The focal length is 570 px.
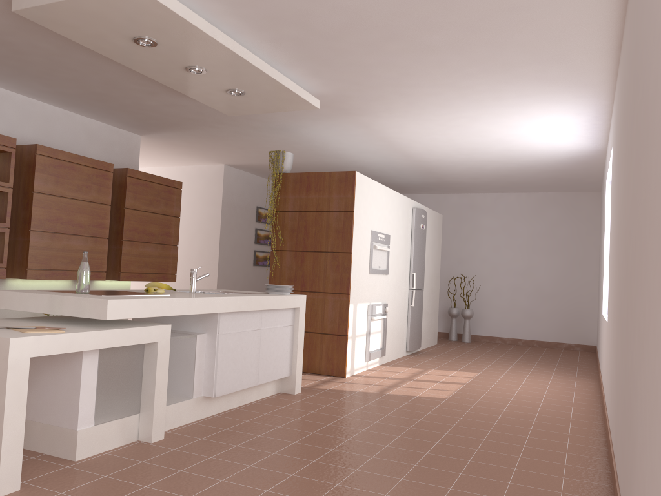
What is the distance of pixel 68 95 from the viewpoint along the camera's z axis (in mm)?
5256

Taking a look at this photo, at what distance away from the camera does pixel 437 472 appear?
2.91m

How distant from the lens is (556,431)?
12.7ft

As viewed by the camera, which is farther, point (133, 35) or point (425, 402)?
point (425, 402)

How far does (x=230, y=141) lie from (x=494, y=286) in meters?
5.14

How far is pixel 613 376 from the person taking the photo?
337cm

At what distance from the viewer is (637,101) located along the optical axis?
7.13 feet

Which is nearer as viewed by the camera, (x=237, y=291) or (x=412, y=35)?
(x=412, y=35)

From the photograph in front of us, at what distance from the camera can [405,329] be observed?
727 cm

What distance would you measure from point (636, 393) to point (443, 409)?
261 centimetres

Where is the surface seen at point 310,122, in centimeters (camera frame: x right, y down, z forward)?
(-20, -126, 576)

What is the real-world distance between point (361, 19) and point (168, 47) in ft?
4.04

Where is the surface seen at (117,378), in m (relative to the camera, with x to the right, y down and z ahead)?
(-1.13, 0.69, 3.03)

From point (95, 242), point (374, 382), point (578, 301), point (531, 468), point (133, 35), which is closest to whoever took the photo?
point (531, 468)

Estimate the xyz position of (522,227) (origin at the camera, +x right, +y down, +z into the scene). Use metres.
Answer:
(3.16, -0.35, 9.42)

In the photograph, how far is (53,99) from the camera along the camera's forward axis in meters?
5.41

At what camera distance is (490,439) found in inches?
141

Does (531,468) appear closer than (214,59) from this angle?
Yes

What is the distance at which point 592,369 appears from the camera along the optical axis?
22.7ft

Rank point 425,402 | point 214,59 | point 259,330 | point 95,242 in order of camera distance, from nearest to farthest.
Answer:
point 214,59, point 259,330, point 425,402, point 95,242

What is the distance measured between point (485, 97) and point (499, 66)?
0.68 meters

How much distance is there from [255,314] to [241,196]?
15.9 feet

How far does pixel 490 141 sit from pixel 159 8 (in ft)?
13.4
